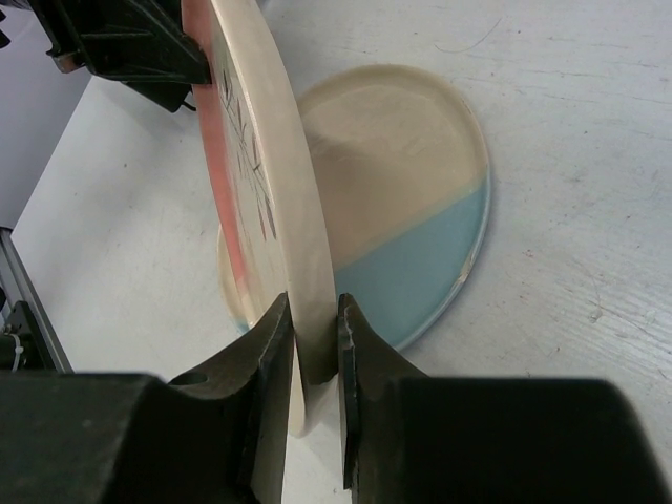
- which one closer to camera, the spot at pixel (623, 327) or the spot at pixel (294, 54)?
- The spot at pixel (623, 327).
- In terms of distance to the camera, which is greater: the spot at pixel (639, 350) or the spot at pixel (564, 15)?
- The spot at pixel (564, 15).
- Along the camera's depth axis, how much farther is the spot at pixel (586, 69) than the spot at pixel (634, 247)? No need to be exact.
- 32 millimeters.
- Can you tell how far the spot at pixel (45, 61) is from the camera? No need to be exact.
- 622 millimeters.
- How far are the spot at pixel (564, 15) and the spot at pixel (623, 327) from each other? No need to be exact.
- 173 millimeters.
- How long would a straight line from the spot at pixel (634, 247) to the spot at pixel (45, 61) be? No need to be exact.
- 785 millimeters.
